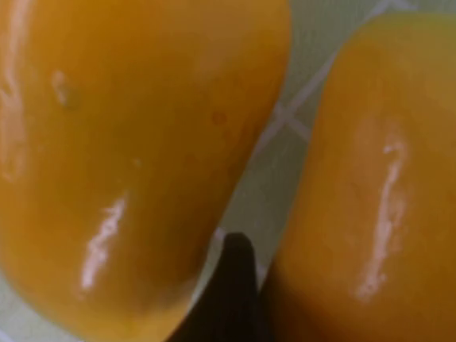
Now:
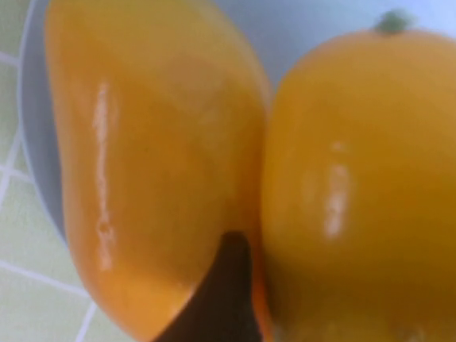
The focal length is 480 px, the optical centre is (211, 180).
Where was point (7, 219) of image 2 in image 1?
out of view
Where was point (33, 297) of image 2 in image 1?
out of view
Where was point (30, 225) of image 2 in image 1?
out of view
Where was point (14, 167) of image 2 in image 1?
out of view
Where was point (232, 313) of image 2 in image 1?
on the gripper
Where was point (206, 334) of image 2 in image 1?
on the gripper
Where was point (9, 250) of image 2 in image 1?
out of view
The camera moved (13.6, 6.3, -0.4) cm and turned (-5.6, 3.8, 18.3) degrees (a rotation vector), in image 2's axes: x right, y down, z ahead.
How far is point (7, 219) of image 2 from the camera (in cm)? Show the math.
Same point in image 1: out of view, so can't triangulate
Estimated depth ≈ 19.6 cm
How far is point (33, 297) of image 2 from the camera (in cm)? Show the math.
Same point in image 1: out of view, so can't triangulate
Estimated depth ≈ 20.6 cm
